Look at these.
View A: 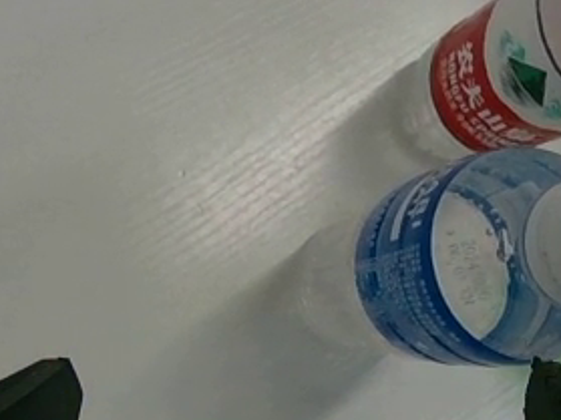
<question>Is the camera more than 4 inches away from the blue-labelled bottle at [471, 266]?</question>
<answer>Yes.</answer>
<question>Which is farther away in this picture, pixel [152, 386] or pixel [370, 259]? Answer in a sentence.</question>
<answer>Pixel [152, 386] is the farther one.</answer>
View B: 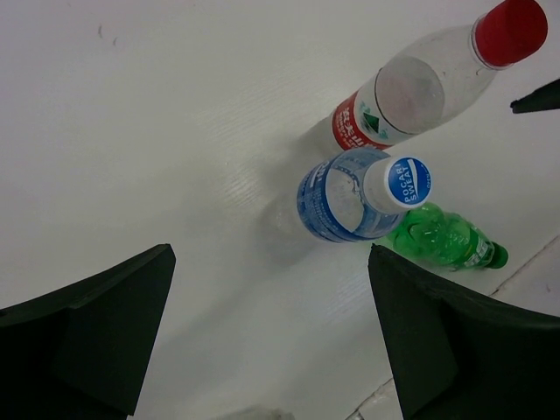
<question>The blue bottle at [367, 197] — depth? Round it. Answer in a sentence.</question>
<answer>The blue bottle at [367, 197] sits about 7 inches away.</answer>
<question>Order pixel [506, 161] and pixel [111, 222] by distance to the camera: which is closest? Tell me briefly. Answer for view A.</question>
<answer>Should be pixel [506, 161].</answer>
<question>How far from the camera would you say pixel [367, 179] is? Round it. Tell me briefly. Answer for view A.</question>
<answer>Around 15 inches.</answer>
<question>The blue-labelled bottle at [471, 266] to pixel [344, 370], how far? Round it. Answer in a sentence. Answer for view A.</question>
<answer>It's about 7 inches.</answer>
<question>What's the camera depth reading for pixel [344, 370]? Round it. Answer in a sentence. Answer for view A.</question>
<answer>I'd say 14 inches.</answer>
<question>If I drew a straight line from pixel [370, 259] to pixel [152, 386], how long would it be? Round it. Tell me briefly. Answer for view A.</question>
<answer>About 5 inches apart.</answer>
